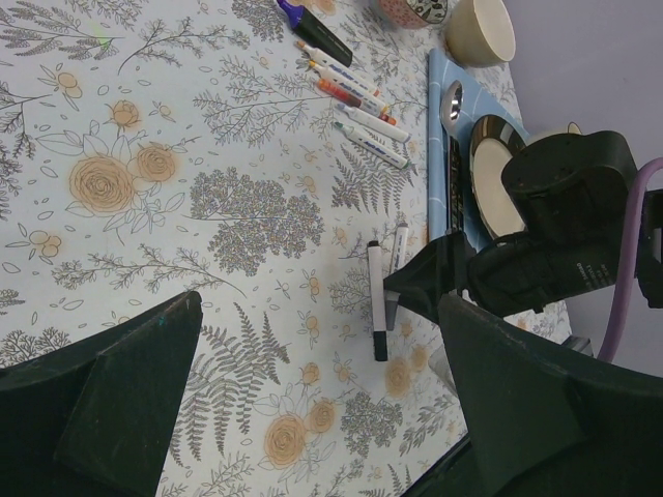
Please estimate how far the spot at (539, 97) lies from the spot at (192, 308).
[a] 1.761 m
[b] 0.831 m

[b] 0.831 m

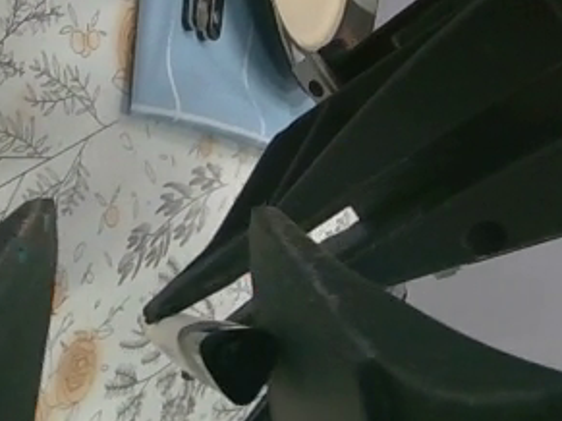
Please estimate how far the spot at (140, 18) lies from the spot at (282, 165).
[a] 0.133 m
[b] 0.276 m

[a] 0.133 m

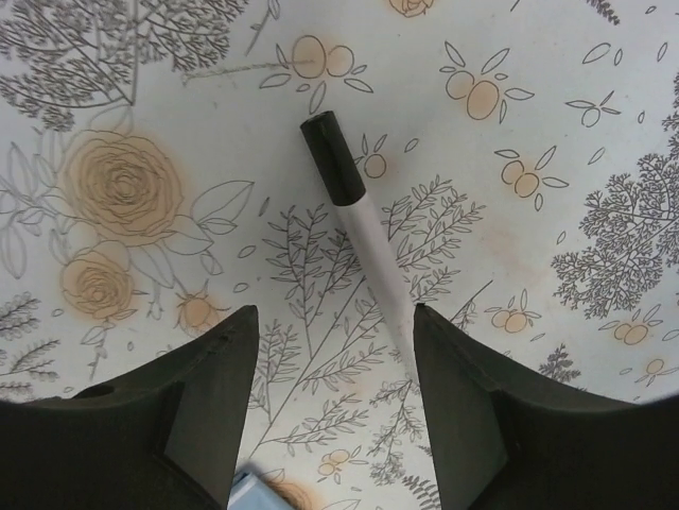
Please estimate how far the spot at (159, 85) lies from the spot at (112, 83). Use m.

0.014 m.

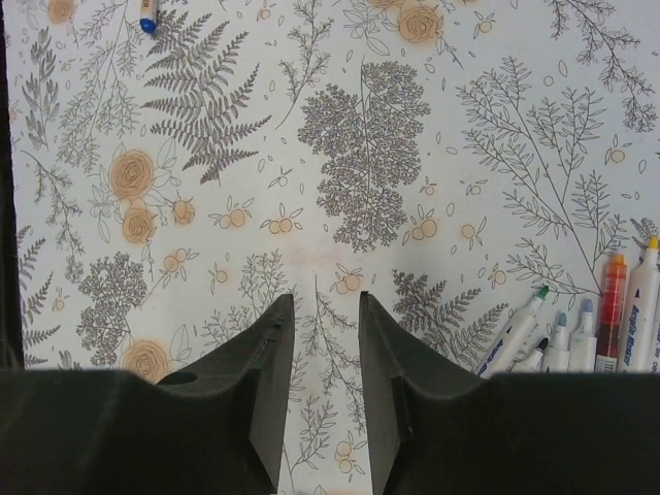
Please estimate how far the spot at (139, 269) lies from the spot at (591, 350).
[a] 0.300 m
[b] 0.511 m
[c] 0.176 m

[a] 0.300 m

